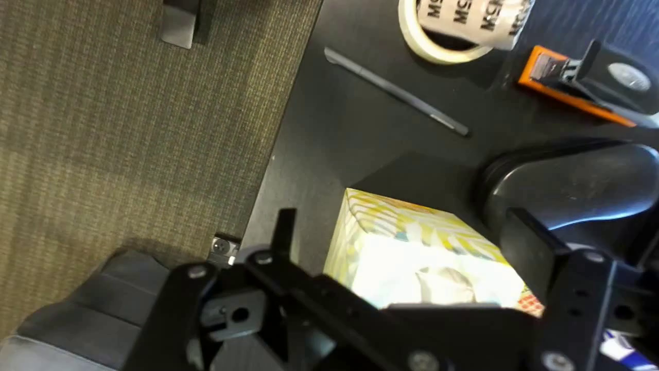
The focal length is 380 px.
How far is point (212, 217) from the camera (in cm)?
112.6
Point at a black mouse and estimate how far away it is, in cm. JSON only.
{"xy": [576, 181], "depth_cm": 33.2}
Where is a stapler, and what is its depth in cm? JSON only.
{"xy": [582, 83], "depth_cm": 28.2}
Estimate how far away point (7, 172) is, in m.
1.066
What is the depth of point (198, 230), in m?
1.132
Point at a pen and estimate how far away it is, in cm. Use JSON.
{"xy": [396, 93], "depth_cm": 34.9}
